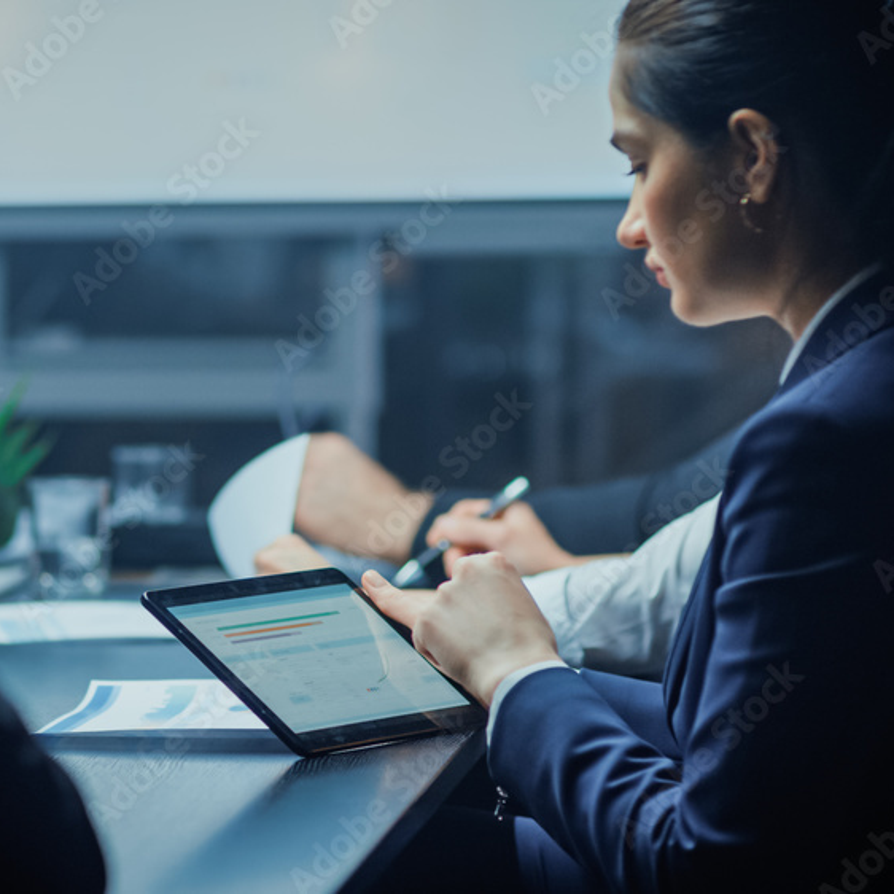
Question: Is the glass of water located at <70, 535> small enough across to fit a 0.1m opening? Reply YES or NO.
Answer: YES

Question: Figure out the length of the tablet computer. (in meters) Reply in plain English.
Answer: My estimate is 0.23m.

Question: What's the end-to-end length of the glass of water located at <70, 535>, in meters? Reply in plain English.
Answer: Roughly 0.11m at its longest.

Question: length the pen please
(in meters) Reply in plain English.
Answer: Looks like 0.14m.

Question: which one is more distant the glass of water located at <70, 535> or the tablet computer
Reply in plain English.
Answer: The more distant is the glass of water.

